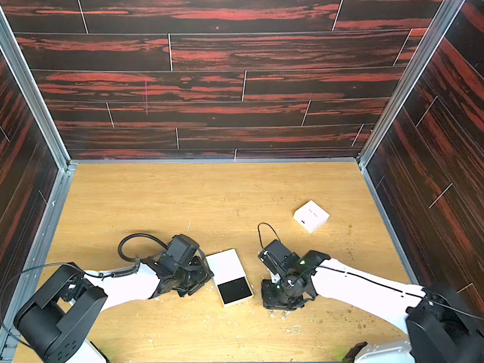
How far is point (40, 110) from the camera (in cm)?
103.8
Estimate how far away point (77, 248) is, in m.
0.99
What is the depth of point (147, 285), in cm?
64.8
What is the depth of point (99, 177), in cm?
119.4
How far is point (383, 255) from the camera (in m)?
0.97
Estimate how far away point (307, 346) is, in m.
0.81
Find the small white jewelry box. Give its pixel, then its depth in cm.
(310, 217), 103.0 cm
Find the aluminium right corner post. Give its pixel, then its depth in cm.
(414, 70), 93.1 cm
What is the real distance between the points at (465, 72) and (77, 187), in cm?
121.2
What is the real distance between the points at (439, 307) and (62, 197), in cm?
110.6
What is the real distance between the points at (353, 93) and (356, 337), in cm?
73.7
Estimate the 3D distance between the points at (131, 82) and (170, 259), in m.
0.58
